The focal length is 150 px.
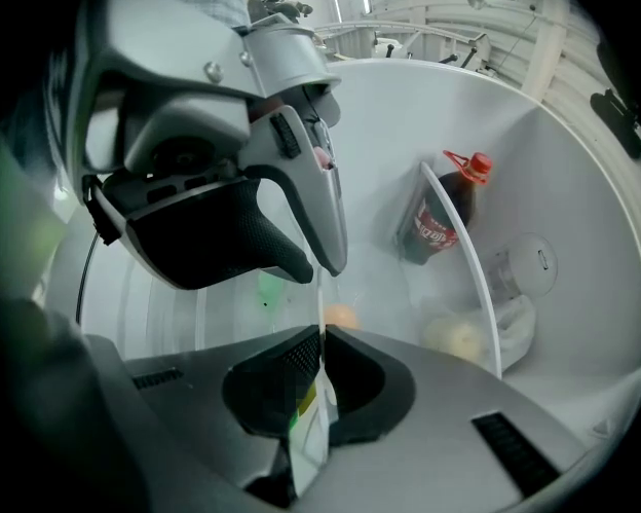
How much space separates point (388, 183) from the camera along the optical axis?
0.797 ft

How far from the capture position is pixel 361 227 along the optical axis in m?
0.380

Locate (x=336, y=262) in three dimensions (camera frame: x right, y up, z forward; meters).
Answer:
(0.012, -0.005, 0.120)

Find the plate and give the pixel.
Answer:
[321,326]

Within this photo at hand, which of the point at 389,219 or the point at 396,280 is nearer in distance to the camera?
the point at 389,219

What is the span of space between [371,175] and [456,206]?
5.50 inches

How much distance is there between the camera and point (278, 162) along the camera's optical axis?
0.278ft

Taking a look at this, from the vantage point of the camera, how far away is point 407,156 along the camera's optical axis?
190 mm

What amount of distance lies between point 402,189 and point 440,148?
0.325 feet

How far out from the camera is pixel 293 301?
0.455m

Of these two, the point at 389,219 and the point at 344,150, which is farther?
the point at 389,219

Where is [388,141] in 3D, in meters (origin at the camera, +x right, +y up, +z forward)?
(0.091, 0.155, 0.169)

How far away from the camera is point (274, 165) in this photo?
86 mm

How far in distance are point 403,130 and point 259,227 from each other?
8.31 inches

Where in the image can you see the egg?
(342, 318)

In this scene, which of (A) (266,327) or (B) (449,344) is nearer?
(B) (449,344)

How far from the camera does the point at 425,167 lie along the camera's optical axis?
0.622 feet

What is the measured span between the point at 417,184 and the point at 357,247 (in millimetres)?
257

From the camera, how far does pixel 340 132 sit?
0.158 meters
